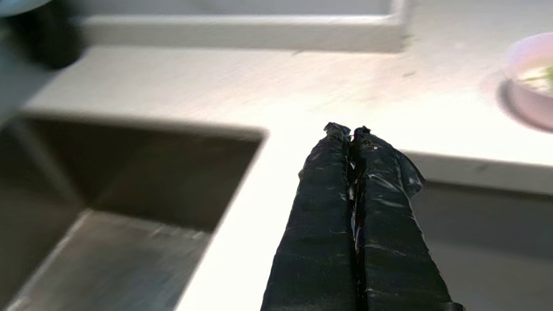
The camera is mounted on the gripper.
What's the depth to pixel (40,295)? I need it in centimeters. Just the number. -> 66.6
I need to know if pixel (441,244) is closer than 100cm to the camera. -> Yes
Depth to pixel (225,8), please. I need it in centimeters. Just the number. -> 61.1
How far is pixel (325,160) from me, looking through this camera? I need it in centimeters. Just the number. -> 12.3
